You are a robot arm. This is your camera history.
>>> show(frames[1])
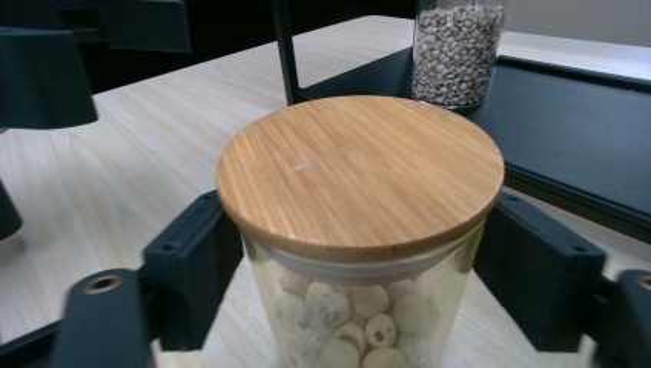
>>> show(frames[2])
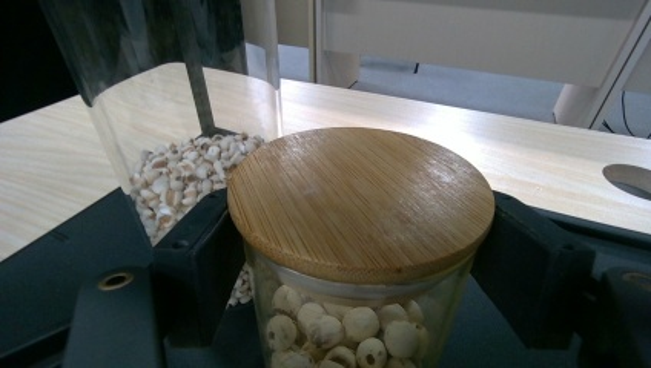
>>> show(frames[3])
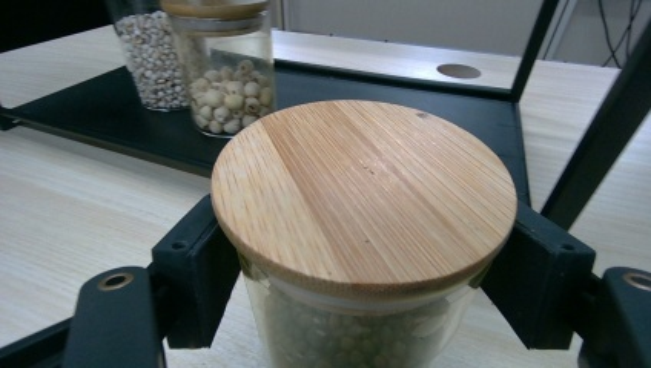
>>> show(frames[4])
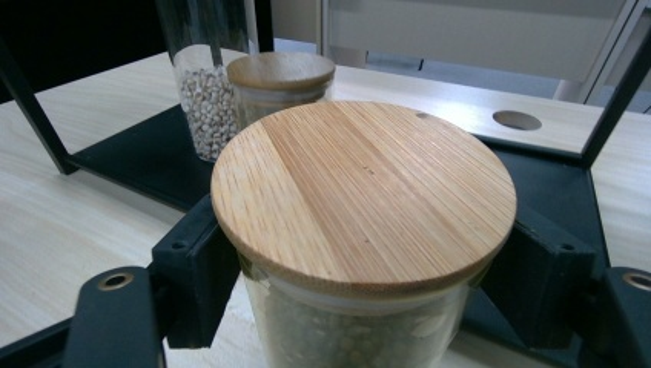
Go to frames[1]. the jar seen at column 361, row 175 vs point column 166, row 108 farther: point column 166, row 108
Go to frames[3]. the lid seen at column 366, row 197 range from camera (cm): 7.0
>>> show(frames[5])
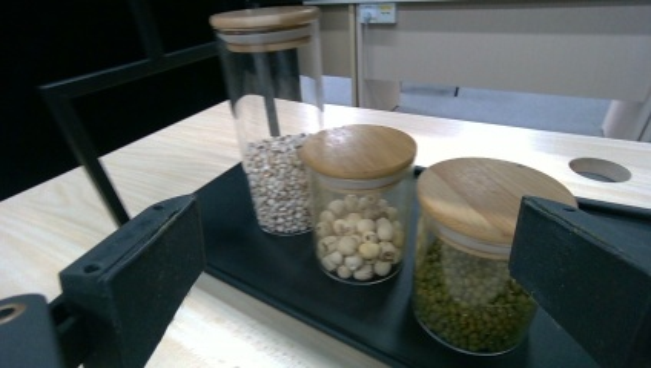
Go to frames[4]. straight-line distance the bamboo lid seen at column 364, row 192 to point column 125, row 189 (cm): 30.0
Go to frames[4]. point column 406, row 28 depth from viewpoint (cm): 179.4
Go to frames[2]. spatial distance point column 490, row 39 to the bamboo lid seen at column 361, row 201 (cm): 174.8
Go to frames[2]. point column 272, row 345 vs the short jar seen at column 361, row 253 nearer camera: short jar seen at column 361, row 253
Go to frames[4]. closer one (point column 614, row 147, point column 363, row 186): point column 363, row 186
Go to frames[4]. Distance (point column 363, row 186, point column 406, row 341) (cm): 3.3
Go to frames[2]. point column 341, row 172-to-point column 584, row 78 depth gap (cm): 132.7
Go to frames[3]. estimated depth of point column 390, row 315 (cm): 6.1
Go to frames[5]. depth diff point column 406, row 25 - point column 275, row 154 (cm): 157.9
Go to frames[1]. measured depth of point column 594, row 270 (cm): 6.6
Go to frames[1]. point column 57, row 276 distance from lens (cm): 19.6
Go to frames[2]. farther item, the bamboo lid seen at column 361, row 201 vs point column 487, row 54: point column 487, row 54
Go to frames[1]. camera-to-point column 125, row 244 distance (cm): 21.4
